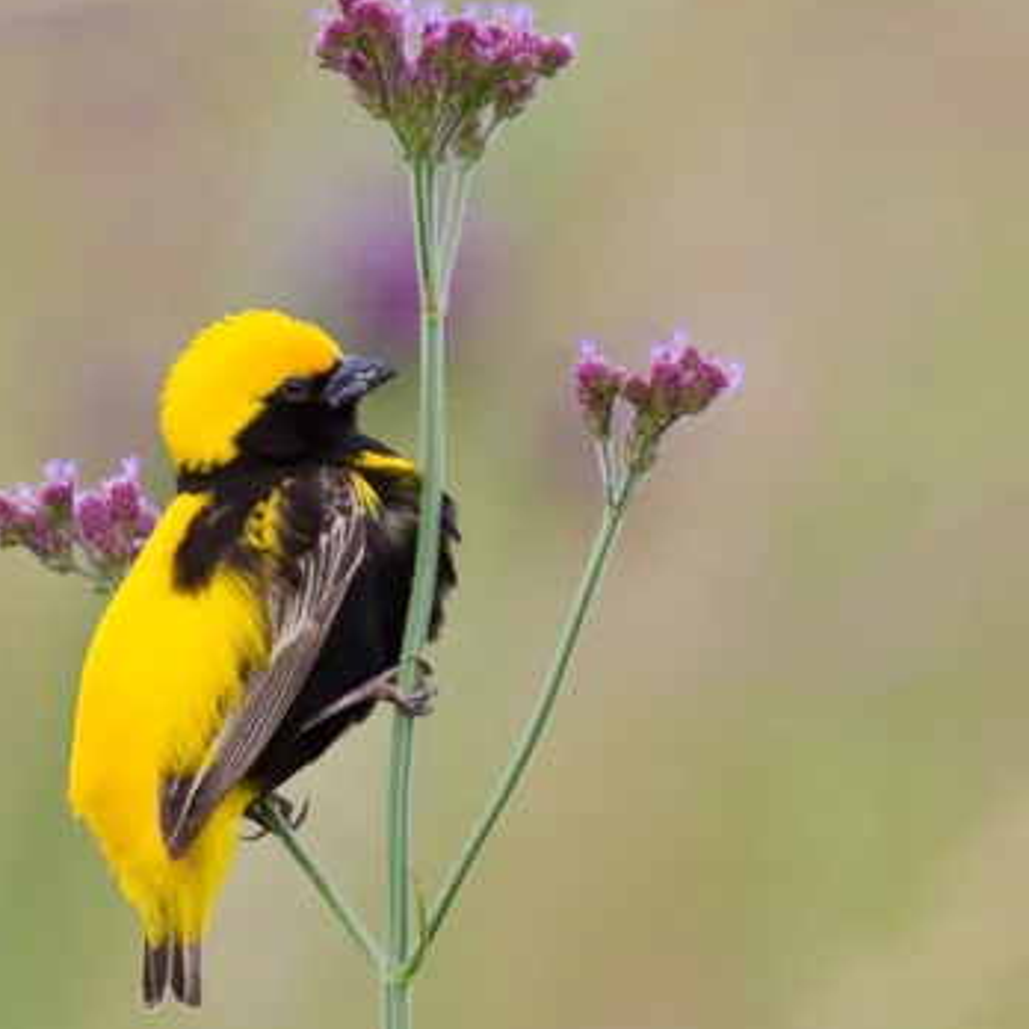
Q: Verify: width of the bird located at (246,619) > 4 inches? Answer yes or no.
A: No.
Q: What's the overall length of the bird located at (246,619)? Round it. Spell it out.
A: Four inches.
